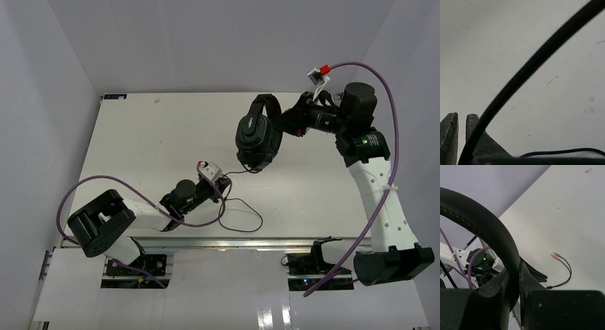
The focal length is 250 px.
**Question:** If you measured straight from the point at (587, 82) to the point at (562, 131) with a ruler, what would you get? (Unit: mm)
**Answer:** 81

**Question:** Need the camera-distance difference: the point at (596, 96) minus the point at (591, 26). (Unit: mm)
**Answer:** -75

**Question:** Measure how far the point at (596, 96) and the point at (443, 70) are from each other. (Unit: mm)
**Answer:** 184

